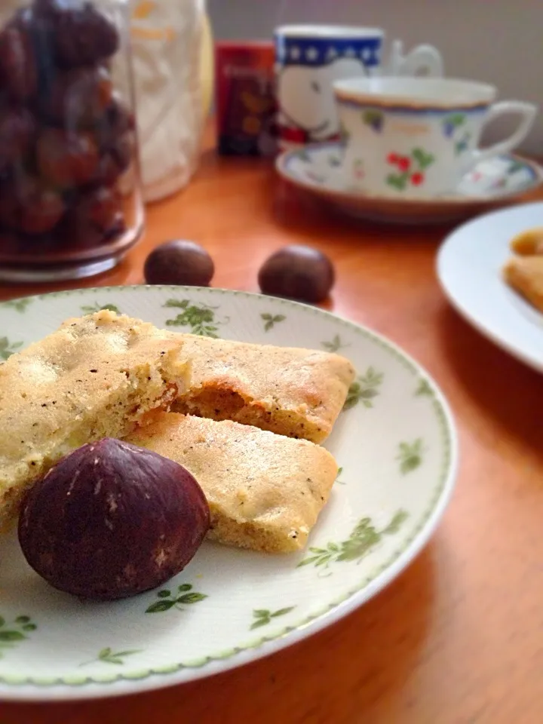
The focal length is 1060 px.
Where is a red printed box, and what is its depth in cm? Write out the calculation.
Position in the image: (245, 98)
Opposite edges: (243, 41), (248, 155)
Span in the image = sqrt((248 - 243)^2 + (155 - 41)^2) = 114 px
True span ≈ 8.4 cm
Distance from the camera = focal length * true span / span in the image = 1060 * 8.4 / 114 = 78.1 cm
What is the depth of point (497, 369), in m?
0.514
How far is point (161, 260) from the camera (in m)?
0.554
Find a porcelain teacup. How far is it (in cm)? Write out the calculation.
Position in the image: (419, 133)
Opposite edges: (344, 140), (534, 119)
Span in the image = sqrt((534 - 344)^2 + (140 - 119)^2) = 191 px
True span ≈ 11.6 cm
Distance from the camera = focal length * true span / span in the image = 1060 * 11.6 / 191 = 64.4 cm
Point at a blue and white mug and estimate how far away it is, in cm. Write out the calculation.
Position in the image: (327, 67)
Opposite edges: (277, 99), (431, 46)
Span in the image = sqrt((431 - 277)^2 + (99 - 46)^2) = 163 px
True span ≈ 11.2 cm
Distance from the camera = focal length * true span / span in the image = 1060 * 11.2 / 163 = 72.8 cm
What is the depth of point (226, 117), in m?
0.802
